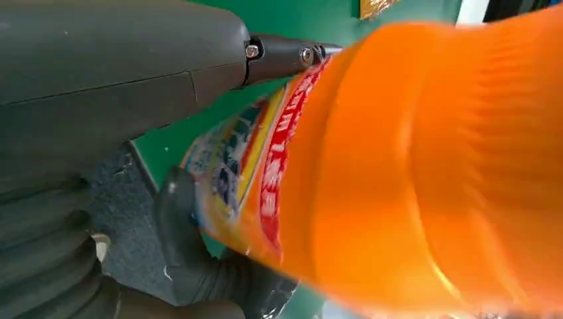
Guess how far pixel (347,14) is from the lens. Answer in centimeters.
It's 33.7cm away.
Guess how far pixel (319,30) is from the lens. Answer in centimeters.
Estimated at 31.5cm.
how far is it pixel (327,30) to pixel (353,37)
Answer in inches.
Roughly 2.0in.
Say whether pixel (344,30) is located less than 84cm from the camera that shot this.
Yes
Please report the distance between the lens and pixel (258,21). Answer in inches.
About 10.2in.
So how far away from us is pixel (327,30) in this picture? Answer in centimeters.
Somewhere near 32.3cm.
